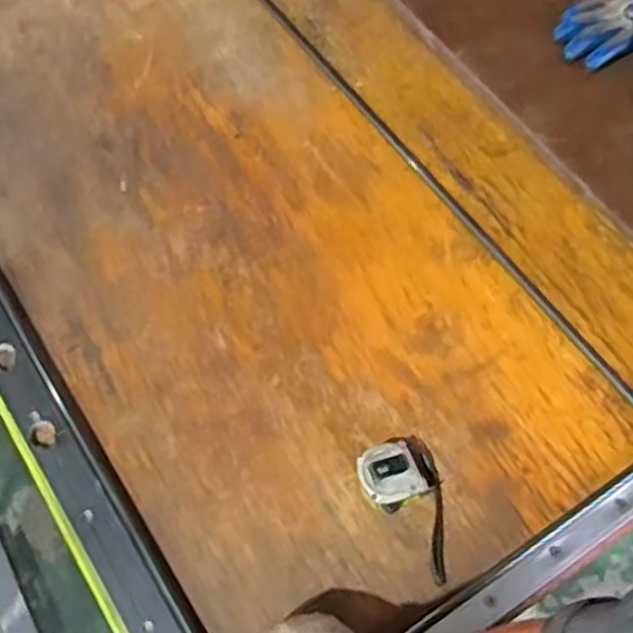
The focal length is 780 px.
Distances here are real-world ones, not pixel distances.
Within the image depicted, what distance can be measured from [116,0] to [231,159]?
310 millimetres

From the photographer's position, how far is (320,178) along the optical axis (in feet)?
2.98

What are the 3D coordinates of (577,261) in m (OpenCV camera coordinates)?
(0.281, -0.059, 0.834)

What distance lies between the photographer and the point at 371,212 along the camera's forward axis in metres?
0.88

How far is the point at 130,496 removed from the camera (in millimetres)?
742

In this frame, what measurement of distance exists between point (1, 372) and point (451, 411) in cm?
45.9

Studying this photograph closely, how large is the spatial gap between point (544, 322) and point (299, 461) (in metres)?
0.29

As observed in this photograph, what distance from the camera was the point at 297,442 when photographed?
0.76 m

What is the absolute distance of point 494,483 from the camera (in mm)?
729

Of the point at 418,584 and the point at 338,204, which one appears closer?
the point at 418,584

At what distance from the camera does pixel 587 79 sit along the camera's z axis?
955 millimetres

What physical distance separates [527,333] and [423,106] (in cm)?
32.0

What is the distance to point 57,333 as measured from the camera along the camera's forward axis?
834mm

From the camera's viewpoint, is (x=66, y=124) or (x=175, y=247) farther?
(x=66, y=124)

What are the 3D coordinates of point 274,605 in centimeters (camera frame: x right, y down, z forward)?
(-3.8, 26.0, 69.3)

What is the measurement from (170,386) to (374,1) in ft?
1.88

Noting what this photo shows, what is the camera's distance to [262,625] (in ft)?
2.25

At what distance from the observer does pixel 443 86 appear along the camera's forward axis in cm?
95.2

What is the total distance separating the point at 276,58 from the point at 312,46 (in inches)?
1.88

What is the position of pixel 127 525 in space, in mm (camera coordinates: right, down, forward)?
(-176, 195, 725)

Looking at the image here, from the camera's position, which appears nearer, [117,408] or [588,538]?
[588,538]

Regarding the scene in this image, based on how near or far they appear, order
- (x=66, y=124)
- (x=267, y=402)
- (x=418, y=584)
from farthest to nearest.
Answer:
(x=66, y=124) > (x=267, y=402) > (x=418, y=584)

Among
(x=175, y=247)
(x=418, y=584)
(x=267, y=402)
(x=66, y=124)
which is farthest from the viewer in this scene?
(x=66, y=124)
